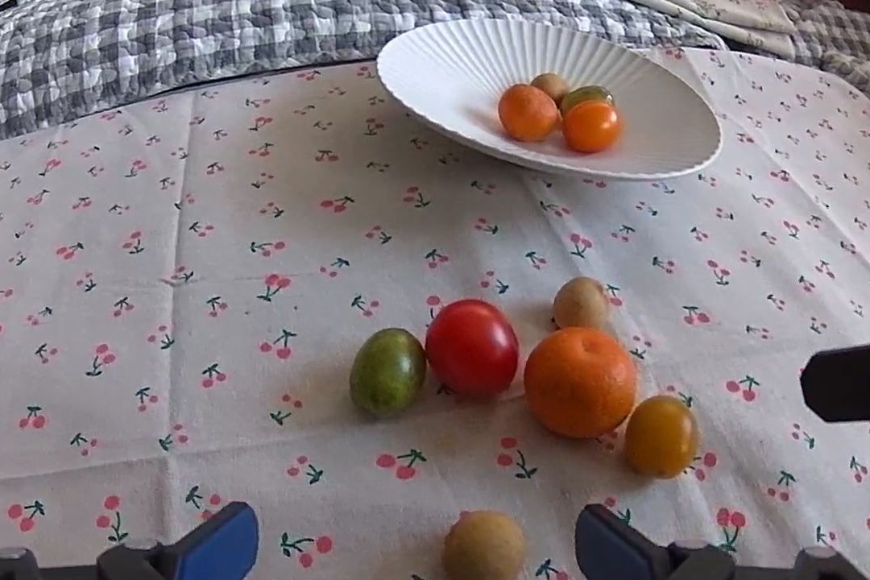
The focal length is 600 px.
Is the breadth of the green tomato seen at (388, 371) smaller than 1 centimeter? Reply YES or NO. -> NO
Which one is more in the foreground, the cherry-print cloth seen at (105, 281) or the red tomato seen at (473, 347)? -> red tomato
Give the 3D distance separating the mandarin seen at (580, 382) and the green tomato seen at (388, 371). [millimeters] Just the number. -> 70
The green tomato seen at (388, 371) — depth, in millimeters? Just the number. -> 222
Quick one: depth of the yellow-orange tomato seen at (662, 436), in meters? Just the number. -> 0.208
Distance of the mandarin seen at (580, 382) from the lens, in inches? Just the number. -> 8.2
